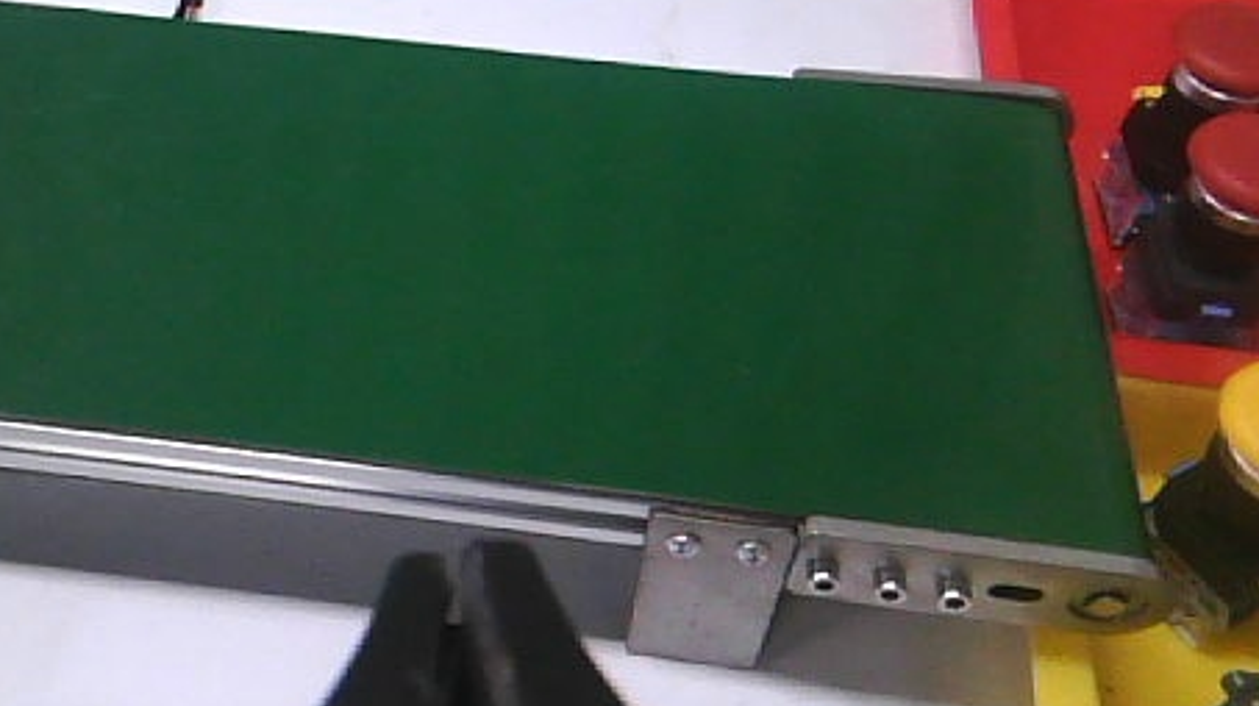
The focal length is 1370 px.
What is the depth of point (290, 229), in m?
0.364
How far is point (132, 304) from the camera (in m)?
0.348
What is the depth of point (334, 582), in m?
0.359
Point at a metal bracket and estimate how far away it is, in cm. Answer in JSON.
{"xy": [712, 571], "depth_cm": 32.2}
